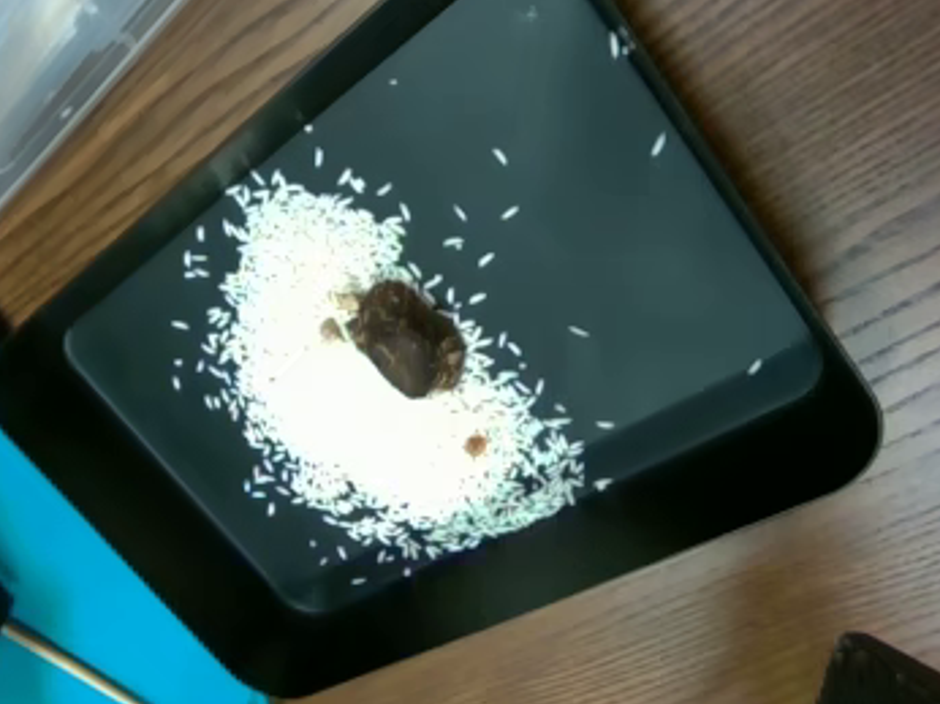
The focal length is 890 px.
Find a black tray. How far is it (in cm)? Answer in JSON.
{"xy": [631, 248], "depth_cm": 27.8}
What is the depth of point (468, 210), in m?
0.287
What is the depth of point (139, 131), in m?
0.311
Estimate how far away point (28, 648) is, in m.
0.469
